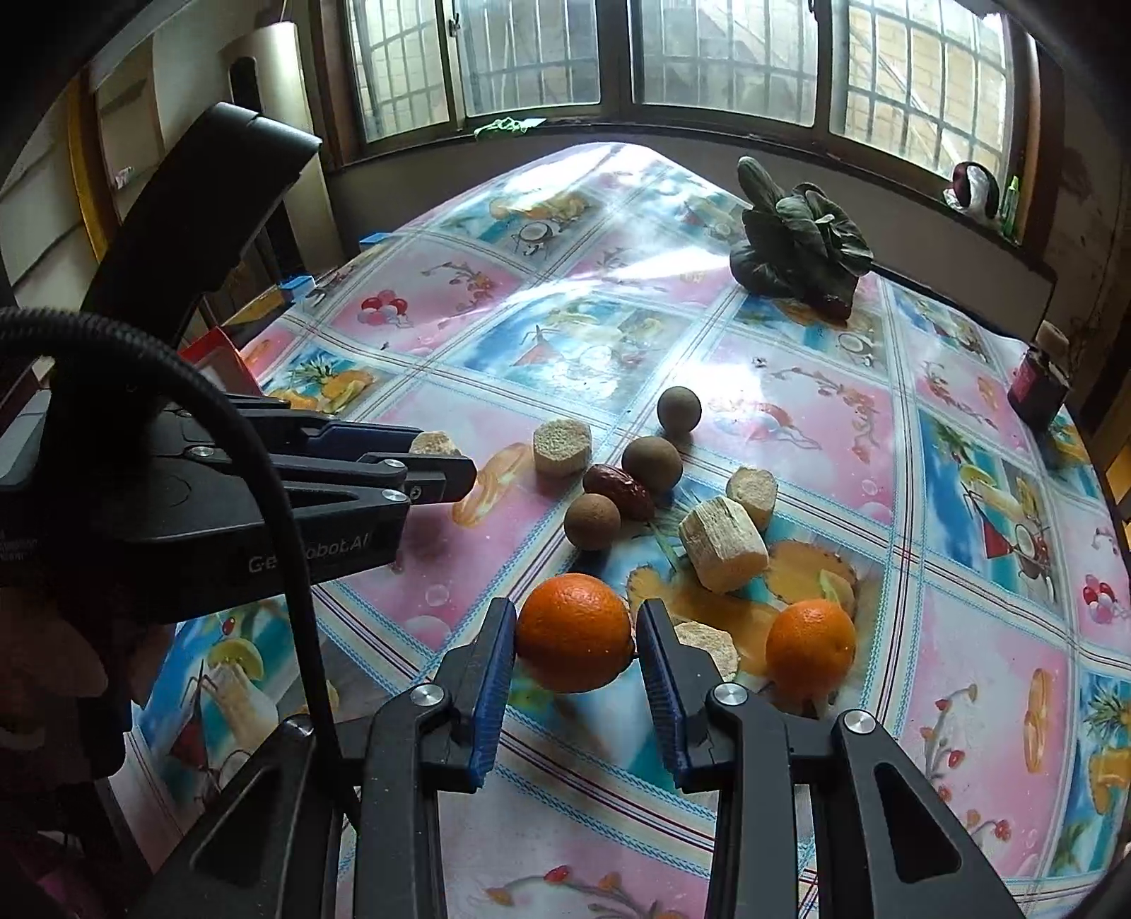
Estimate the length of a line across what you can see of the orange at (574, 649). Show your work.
Physical size ≈ 3.5 cm
Endpoints: (566, 574), (580, 693)
Size in the image = √((580 - 566)² + (693 - 574)²) = 120 px
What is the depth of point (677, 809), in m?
0.111
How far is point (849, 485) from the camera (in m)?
0.187
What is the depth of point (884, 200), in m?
0.684
